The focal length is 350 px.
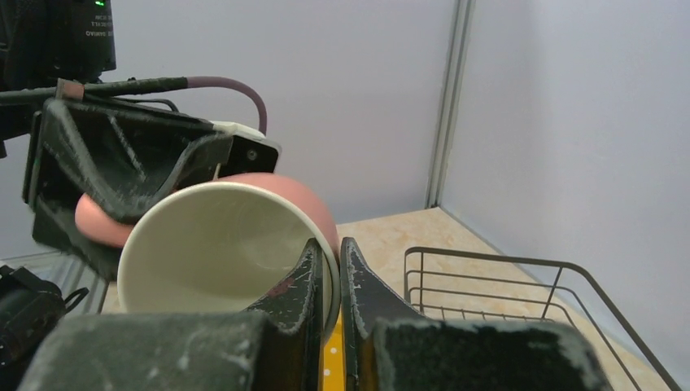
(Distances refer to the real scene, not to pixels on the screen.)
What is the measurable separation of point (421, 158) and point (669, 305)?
0.532 metres

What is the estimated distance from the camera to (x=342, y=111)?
0.744m

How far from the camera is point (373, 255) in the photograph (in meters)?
0.689

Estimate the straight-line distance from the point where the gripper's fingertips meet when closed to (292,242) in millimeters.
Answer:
41

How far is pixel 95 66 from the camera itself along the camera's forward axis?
23.0cm

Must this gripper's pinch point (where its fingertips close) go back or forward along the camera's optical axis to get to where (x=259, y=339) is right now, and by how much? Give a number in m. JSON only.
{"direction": "back", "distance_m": 0.116}

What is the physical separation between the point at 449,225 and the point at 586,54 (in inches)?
16.25

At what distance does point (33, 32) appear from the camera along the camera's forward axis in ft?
0.676

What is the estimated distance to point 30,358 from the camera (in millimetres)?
371

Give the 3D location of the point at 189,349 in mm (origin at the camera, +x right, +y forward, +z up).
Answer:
(-14, 32, -14)

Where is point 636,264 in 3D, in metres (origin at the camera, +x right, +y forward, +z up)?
(0.424, 0.506, -0.097)

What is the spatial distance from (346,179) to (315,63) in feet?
0.864

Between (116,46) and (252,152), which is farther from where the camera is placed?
(116,46)

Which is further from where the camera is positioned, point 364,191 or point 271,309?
point 364,191

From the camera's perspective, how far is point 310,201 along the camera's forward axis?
0.142 m

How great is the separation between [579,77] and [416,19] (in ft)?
1.092

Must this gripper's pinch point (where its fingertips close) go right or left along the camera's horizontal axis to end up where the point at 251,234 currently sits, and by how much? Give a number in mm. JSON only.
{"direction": "left", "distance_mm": 44}

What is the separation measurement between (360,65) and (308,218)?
65.7 centimetres

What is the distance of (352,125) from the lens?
2.514 feet

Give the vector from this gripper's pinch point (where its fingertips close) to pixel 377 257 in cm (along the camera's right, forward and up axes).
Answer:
(6.5, 53.3, -9.4)

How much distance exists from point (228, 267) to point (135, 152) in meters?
0.076

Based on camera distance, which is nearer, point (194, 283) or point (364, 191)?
point (194, 283)

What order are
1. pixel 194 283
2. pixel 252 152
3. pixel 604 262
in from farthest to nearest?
pixel 604 262, pixel 252 152, pixel 194 283

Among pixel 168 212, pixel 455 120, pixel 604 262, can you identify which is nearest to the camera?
pixel 168 212

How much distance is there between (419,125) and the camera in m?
0.831

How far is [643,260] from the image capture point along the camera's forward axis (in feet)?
1.630

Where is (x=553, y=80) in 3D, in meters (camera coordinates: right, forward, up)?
(0.353, 0.590, 0.199)
